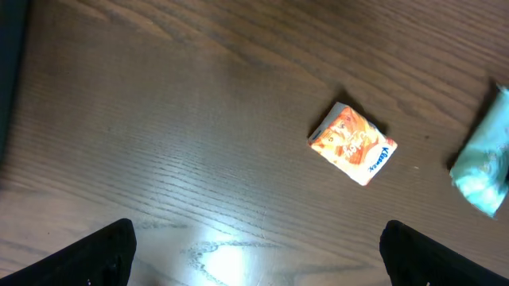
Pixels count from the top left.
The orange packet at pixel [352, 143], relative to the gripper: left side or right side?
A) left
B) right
B

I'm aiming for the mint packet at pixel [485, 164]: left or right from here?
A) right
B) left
A

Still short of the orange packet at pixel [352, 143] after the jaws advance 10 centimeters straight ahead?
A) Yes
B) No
A

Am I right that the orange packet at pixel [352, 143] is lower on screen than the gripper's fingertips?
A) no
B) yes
A

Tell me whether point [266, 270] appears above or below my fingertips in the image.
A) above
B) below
B

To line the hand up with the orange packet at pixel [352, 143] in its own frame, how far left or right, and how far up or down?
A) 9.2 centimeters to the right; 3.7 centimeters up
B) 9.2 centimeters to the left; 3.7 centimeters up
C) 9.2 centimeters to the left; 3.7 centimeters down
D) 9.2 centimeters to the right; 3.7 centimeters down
D

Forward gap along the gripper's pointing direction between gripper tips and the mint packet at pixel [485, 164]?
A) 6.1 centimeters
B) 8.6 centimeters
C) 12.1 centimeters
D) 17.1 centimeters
D

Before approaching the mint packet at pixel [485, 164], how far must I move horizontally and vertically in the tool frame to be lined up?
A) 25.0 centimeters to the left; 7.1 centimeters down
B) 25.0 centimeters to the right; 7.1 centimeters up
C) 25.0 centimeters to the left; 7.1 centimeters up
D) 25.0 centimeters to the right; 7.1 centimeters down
D

